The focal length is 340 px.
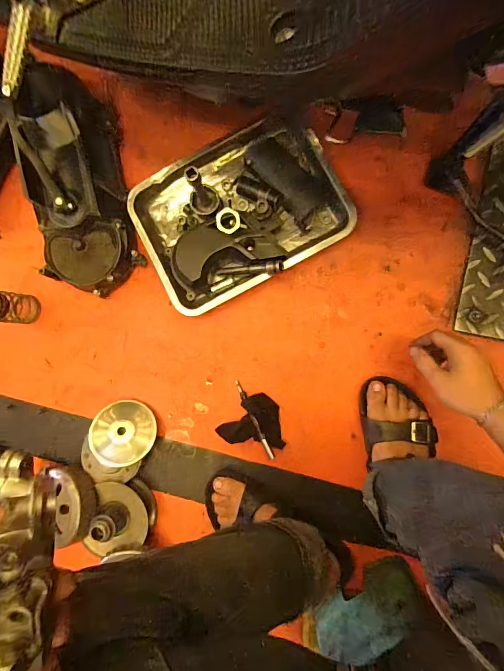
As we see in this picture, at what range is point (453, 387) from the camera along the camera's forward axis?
0.431 m

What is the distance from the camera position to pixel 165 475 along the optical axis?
25.38 inches

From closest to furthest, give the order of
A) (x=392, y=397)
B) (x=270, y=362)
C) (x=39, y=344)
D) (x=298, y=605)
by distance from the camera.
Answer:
(x=298, y=605) < (x=392, y=397) < (x=270, y=362) < (x=39, y=344)

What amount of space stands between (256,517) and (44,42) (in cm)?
72.8

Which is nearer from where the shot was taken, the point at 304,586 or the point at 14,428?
the point at 304,586

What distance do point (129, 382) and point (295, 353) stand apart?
1.048 ft

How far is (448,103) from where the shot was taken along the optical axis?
54.5 cm

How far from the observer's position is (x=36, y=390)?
0.682m

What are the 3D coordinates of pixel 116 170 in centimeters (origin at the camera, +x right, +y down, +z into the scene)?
(-25.7, -31.2, 65.1)

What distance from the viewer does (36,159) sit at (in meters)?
0.574

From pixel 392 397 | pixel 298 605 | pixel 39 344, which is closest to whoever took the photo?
pixel 298 605

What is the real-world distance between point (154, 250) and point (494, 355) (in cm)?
61.7

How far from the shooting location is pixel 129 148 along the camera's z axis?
665 mm

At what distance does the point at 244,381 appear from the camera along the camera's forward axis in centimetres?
62.9

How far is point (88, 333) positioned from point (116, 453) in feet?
0.794

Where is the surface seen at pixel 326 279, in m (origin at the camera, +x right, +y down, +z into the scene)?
(0.134, -0.101, 0.617)

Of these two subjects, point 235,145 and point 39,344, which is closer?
point 235,145

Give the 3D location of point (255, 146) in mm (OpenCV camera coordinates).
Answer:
(7, -338, 615)

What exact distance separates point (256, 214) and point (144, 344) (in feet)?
1.041

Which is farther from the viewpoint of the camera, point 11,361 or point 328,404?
point 11,361

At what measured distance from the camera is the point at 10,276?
710 millimetres

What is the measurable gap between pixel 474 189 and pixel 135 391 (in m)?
0.705

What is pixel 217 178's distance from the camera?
63.2 centimetres
